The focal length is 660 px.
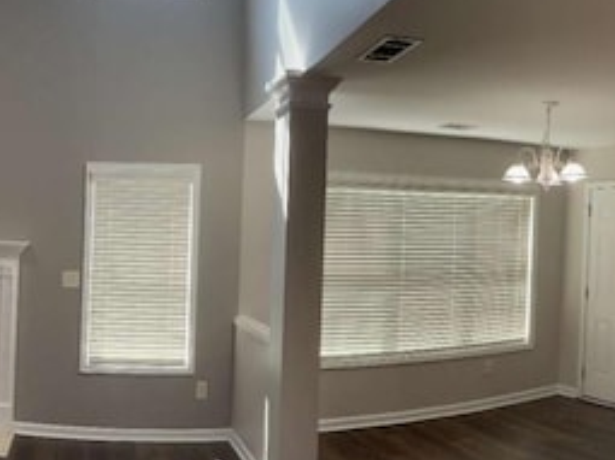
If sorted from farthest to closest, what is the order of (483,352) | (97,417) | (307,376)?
(483,352) > (97,417) > (307,376)

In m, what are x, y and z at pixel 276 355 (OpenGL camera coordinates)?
(-0.18, -0.74, -3.96)

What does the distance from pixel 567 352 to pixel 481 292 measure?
4.13ft

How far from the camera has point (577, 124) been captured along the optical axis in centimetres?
497

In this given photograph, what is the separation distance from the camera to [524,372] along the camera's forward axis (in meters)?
6.44

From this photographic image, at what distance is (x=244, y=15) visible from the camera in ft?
17.2

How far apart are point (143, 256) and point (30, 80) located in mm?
1675

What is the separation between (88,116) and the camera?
17.3 feet

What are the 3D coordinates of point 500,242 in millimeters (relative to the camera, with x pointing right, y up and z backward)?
(1864, -111, -6316)

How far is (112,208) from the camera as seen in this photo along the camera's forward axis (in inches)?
208

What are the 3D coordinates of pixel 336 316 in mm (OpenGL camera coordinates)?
(249, -719, -5537)

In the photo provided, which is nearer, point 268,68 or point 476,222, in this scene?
point 268,68

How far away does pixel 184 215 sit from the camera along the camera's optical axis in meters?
5.27

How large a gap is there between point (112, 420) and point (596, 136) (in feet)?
15.3

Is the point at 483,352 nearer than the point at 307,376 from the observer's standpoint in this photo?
No

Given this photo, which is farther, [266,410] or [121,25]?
[121,25]

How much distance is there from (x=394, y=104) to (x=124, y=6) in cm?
243

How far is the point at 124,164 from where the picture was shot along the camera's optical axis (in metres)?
5.26

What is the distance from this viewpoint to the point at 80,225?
5.27 meters

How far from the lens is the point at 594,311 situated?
639cm

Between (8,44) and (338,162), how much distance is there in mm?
2816

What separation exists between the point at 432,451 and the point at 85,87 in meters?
3.89

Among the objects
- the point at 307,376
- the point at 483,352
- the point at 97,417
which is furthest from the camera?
the point at 483,352
